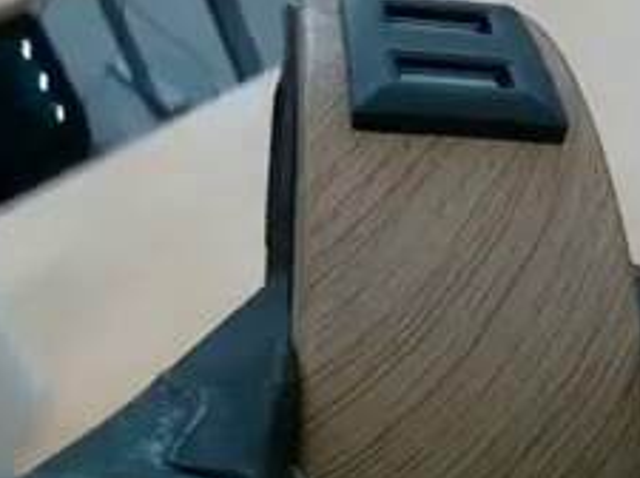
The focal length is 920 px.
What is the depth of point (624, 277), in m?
0.089
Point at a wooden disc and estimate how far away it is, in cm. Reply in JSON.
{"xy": [462, 351], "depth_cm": 8.3}
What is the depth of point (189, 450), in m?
0.063
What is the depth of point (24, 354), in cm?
79.1
